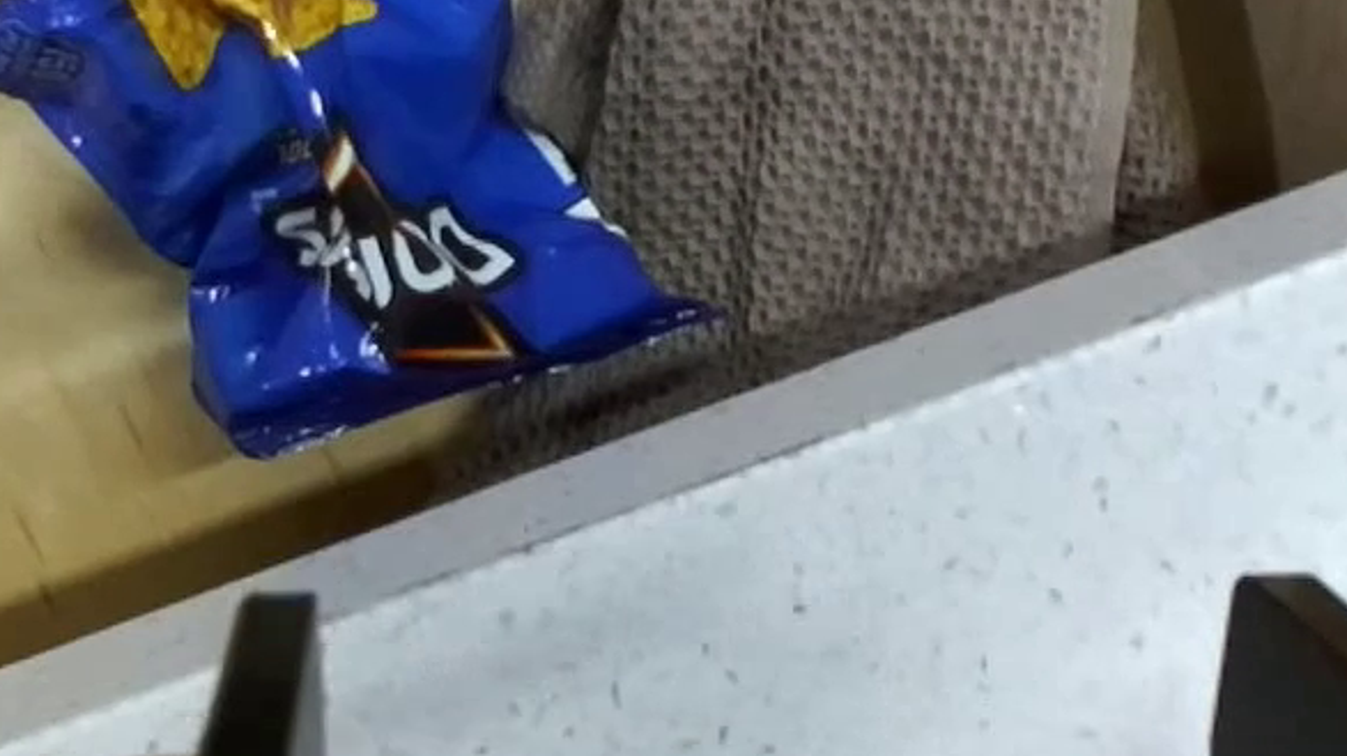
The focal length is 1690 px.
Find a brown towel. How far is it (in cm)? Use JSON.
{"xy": [826, 44], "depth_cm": 35.4}
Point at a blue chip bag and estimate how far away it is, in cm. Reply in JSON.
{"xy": [253, 49], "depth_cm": 32.8}
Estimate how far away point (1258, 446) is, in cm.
27.2
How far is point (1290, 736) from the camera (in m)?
0.148
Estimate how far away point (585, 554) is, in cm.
26.3
